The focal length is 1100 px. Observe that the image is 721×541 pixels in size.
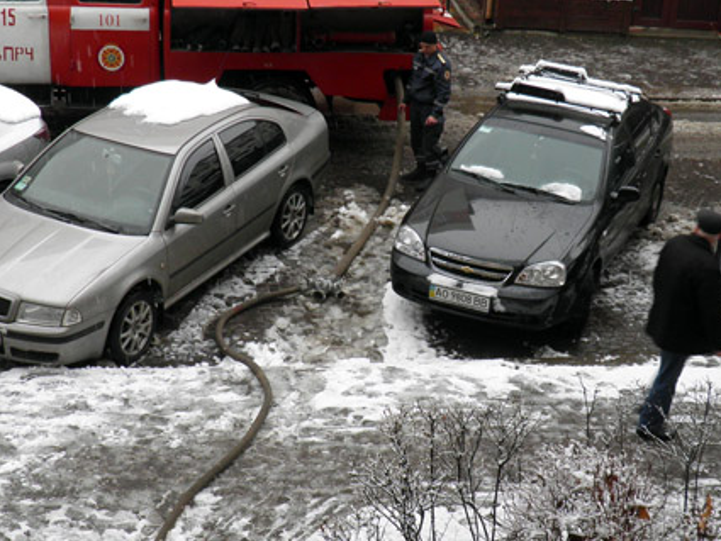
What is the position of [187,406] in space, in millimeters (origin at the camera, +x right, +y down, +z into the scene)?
(-1154, 905, 7292)

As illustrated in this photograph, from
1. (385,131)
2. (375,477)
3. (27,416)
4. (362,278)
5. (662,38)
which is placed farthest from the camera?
(662,38)

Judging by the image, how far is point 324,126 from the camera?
10.8 m

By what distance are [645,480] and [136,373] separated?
3755mm

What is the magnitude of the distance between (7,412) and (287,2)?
19.1 ft

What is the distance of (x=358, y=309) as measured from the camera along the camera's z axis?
939 cm

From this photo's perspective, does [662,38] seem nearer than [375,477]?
No

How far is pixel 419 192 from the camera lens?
11844mm

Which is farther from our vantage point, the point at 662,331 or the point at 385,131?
the point at 385,131

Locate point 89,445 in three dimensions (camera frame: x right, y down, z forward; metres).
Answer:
(-1.66, 1.07, 6.67)

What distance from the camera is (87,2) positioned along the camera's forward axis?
11.6 metres

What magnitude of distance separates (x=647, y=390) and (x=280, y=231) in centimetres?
378

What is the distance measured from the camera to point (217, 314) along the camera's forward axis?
9.12m

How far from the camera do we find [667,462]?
6.79 meters

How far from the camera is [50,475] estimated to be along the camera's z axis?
6326 mm

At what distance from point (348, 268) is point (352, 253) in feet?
0.57

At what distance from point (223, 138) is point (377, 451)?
3.59 meters

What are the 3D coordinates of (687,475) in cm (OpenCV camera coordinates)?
(175, 110, 608)

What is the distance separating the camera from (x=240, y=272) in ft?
32.4

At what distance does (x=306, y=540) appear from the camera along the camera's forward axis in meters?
5.95

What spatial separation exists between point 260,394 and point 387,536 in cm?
193

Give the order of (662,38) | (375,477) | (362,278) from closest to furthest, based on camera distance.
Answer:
(375,477)
(362,278)
(662,38)

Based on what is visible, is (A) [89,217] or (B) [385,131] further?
(B) [385,131]
